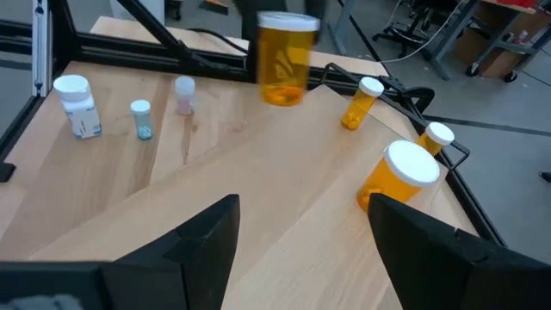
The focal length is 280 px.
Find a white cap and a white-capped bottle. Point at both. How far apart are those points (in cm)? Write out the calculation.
White cap: pixel (411, 163), depth ~ 22.3 cm
White-capped bottle: pixel (71, 85), depth ~ 36.4 cm
Offset across the image ~ 39.3 cm
Depth offset = 36.4 - 22.3 = 14.1 cm
Total distance = sqrt(offset across the image**2 + depth offset**2) = sqrt(39.3**2 + 14.1**2) = 41.8 cm
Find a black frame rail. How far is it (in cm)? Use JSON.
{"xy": [169, 57], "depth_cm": 56.9}
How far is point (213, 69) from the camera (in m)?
0.569
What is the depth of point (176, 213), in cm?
21.8
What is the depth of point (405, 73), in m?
2.714
